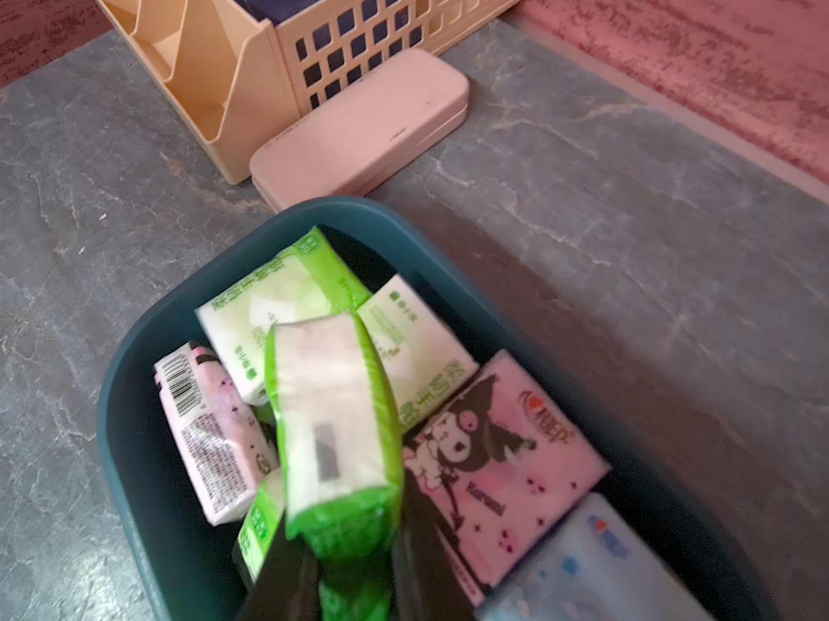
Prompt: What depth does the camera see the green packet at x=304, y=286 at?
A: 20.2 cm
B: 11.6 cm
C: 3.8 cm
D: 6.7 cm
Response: A

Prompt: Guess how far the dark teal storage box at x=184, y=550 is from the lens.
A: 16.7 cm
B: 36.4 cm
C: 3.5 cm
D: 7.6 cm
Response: A

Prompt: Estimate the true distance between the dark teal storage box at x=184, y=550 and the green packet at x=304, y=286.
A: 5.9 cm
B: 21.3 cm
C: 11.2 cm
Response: C

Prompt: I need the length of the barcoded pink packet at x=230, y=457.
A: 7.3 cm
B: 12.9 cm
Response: A

